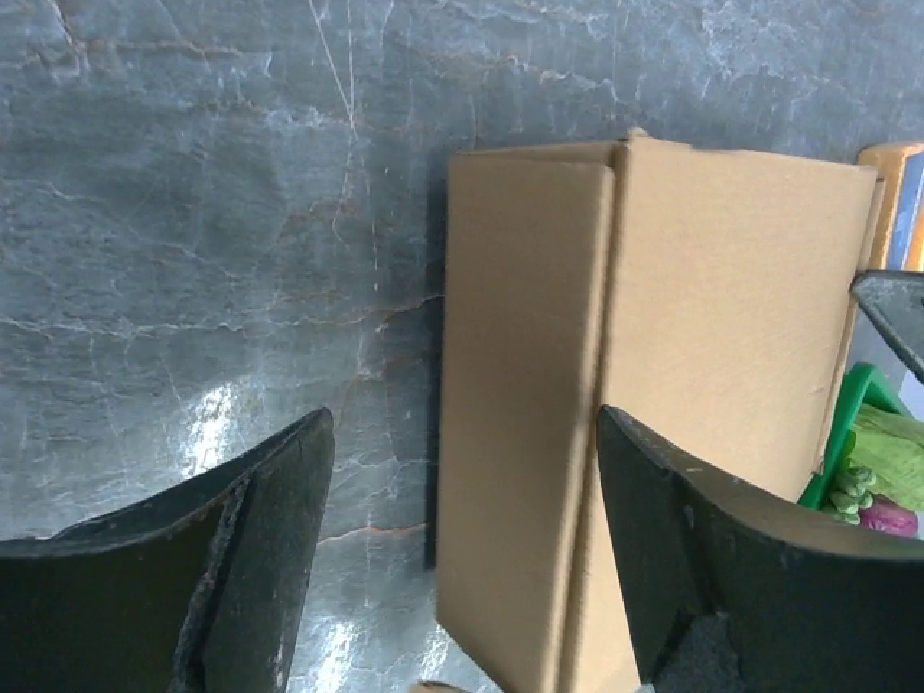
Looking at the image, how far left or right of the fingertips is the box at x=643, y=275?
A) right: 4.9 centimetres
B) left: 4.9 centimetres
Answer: A
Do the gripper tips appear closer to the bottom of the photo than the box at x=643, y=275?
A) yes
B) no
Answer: A
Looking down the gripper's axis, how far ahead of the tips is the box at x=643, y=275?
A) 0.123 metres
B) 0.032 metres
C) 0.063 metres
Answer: B
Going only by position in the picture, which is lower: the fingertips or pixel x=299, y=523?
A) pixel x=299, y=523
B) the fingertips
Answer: A
